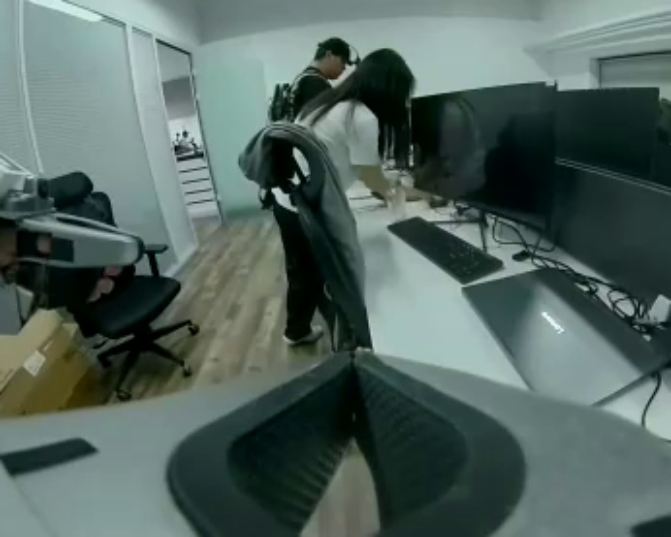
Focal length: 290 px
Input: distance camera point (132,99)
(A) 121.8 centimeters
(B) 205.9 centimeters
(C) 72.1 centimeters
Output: (B) 205.9 centimeters
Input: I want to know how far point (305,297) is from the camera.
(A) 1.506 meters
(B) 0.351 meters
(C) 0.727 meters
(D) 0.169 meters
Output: (A) 1.506 meters
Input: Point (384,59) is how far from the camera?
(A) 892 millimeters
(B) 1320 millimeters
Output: (A) 892 millimeters
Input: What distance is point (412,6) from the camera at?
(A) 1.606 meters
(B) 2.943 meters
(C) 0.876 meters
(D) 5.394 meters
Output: (B) 2.943 meters
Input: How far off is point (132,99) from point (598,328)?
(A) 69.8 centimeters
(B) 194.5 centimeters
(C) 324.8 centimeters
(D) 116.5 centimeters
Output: (C) 324.8 centimeters
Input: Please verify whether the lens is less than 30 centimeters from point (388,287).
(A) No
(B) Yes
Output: (A) No
